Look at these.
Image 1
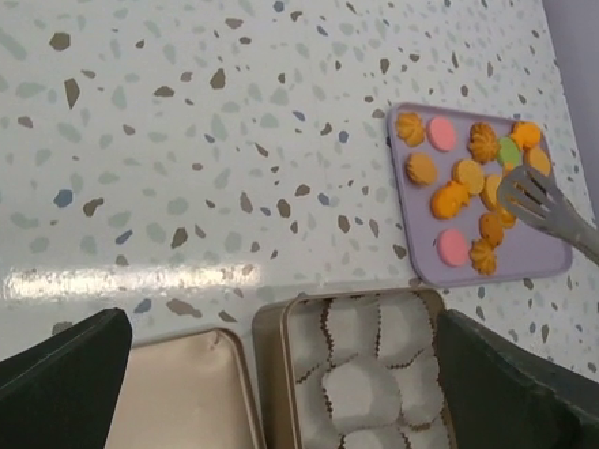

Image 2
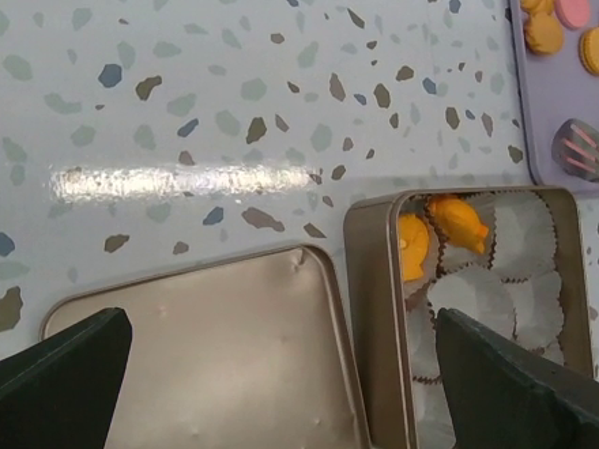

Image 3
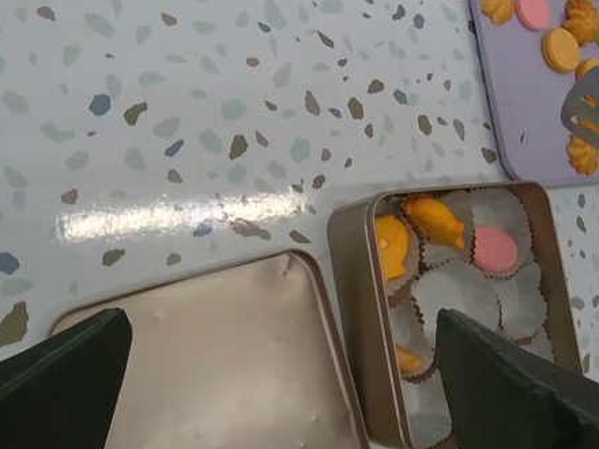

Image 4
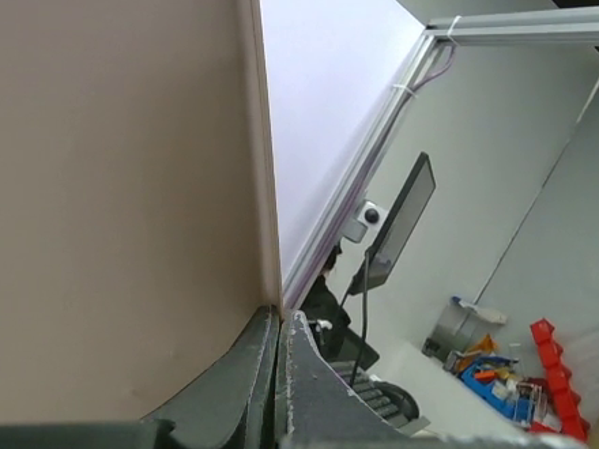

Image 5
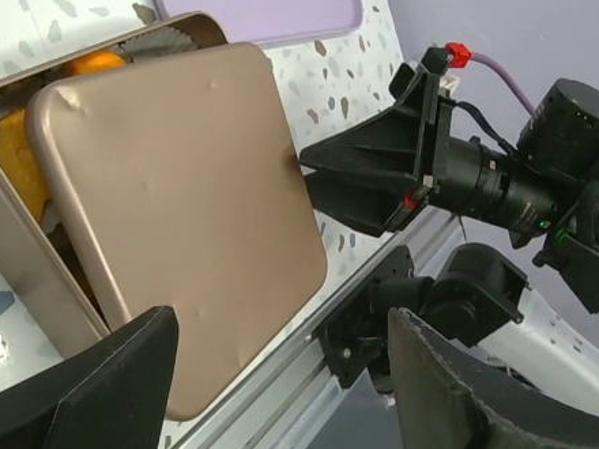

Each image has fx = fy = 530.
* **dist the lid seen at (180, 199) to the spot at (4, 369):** 12.6cm
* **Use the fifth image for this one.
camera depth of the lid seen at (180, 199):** 29.2cm
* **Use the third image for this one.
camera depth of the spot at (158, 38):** 36.8cm
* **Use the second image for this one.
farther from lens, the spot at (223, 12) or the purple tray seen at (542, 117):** The purple tray seen at (542, 117)
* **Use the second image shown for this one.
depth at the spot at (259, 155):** 35.4cm
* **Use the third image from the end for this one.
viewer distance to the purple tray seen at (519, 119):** 51.6cm
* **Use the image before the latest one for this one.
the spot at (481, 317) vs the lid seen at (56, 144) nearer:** The lid seen at (56, 144)
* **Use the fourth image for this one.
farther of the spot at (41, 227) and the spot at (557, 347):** The spot at (557, 347)
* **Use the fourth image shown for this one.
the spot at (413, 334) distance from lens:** 360.5cm
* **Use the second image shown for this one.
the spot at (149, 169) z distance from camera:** 32.0cm
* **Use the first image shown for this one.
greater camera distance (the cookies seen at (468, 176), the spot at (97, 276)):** The cookies seen at (468, 176)
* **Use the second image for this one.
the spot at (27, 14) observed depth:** 29.6cm
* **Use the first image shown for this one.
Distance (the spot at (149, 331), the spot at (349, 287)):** 20.4cm
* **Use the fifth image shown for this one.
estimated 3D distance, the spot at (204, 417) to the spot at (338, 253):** 21.9cm
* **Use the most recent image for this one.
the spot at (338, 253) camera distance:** 53.4cm
